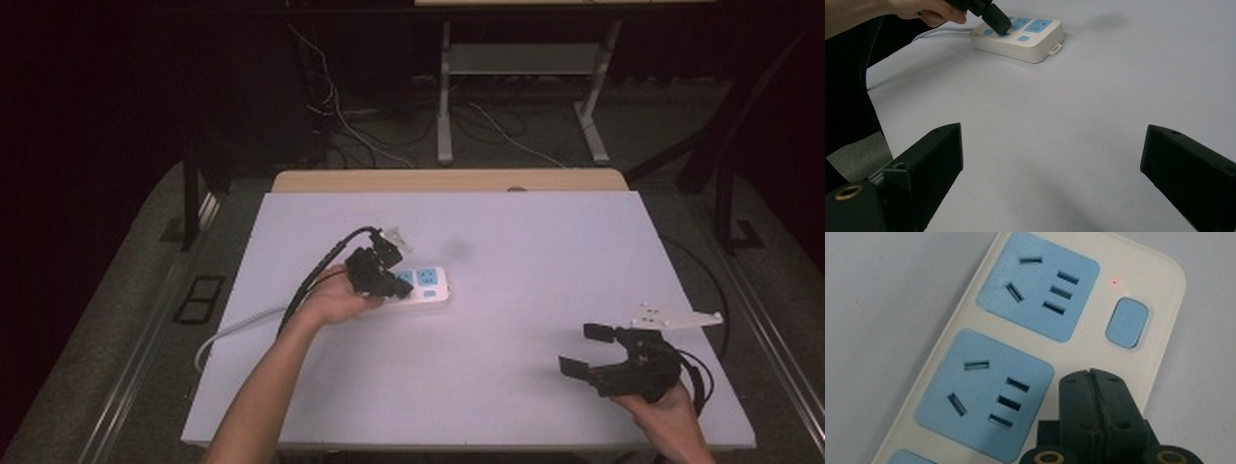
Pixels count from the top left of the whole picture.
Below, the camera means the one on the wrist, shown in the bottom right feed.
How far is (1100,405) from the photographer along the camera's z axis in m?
0.08

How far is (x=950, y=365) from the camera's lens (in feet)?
0.38

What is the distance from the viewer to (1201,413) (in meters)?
0.14

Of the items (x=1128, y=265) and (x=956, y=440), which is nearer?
(x=956, y=440)

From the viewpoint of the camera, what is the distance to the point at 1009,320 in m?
0.12

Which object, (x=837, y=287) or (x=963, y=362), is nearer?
(x=963, y=362)

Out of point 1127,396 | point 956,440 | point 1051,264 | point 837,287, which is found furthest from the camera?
point 837,287

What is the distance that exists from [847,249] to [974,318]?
3.14 inches

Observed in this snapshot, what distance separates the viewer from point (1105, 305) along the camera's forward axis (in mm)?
124

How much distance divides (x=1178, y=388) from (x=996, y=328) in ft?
0.26

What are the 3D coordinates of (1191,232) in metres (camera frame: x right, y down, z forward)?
(0.077, -0.054, 0.169)

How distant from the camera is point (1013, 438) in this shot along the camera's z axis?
108mm

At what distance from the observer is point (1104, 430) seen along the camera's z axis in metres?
0.07

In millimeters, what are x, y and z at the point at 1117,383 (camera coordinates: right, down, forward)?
(23, 9, 92)

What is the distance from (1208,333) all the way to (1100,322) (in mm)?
61

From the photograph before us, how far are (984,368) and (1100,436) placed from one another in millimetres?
52

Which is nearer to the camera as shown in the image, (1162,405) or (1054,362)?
(1054,362)

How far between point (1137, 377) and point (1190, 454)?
1.96 inches

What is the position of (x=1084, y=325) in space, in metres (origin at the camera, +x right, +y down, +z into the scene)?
(0.018, -0.007, 0.121)

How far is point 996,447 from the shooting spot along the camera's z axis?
107 millimetres

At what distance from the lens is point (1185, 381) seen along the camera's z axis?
144mm

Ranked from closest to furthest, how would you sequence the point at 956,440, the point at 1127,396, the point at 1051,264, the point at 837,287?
the point at 1127,396 < the point at 956,440 < the point at 1051,264 < the point at 837,287

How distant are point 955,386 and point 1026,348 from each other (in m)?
0.03
